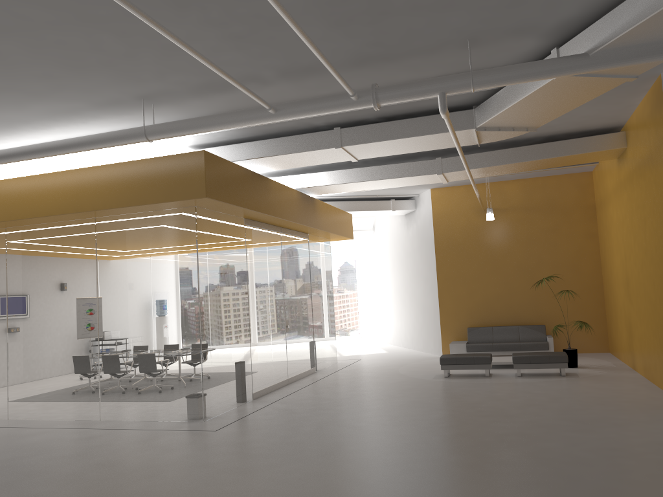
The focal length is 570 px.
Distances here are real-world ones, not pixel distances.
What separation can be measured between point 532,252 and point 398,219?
4.72 metres

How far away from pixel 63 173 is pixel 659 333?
9.66 m

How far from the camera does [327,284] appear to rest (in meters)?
14.9

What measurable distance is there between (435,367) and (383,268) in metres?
6.99

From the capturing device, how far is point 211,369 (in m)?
8.97

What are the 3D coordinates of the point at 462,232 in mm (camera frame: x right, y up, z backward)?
(3477, 421, -15227)

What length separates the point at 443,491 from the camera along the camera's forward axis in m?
5.09

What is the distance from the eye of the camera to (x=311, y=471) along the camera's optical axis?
590 centimetres

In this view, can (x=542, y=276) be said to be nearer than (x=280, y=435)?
No

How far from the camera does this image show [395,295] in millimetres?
18696

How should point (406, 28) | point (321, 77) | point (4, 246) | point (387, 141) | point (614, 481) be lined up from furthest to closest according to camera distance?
1. point (4, 246)
2. point (387, 141)
3. point (321, 77)
4. point (406, 28)
5. point (614, 481)

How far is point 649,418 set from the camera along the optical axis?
7.29 m

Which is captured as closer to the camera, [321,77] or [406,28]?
[406,28]

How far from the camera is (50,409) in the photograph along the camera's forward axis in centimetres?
949

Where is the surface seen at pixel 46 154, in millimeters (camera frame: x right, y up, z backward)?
(-3989, 1311, -8049)

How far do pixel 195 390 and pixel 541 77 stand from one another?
6.40 m

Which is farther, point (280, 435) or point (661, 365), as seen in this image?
point (661, 365)

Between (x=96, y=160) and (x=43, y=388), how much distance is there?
13.3 feet

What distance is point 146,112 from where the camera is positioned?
8102 mm

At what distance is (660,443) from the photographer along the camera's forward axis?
617 cm

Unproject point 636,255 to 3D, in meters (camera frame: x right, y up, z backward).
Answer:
(5.37, -0.12, -10.10)

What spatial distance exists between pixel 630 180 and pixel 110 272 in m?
9.01

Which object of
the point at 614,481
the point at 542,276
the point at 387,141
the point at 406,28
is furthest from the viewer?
the point at 542,276
